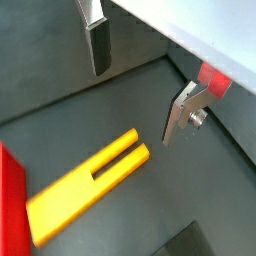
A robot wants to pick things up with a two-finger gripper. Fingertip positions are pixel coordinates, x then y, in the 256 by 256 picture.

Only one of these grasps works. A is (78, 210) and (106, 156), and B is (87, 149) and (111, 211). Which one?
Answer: B

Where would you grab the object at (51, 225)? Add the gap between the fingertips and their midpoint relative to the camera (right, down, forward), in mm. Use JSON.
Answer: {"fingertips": [[83, 157], [105, 209]], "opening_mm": 61, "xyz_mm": [-40, 51, 198]}

